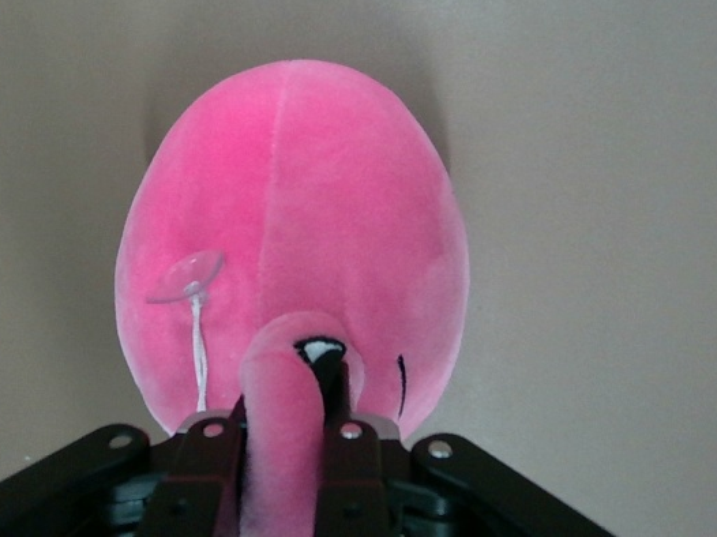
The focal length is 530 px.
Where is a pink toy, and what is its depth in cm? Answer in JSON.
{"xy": [293, 217], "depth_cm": 16.1}
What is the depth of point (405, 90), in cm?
25.4
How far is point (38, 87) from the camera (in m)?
0.28
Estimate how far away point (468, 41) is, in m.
0.24
